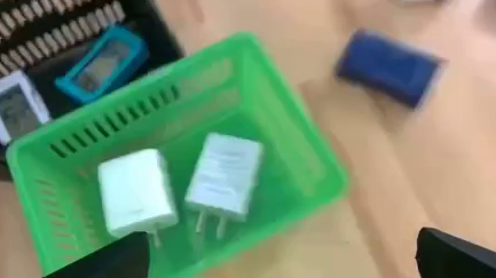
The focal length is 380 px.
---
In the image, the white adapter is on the left.
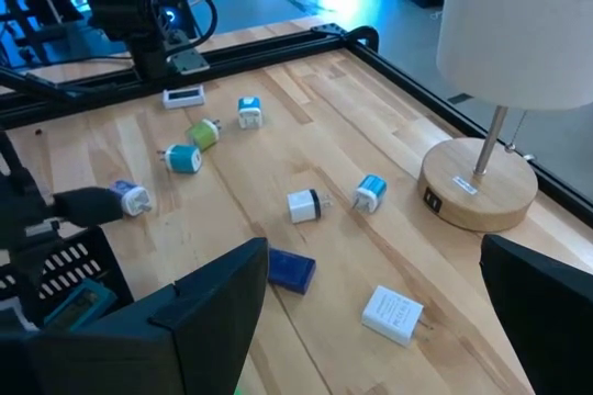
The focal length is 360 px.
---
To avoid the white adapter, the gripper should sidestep left.
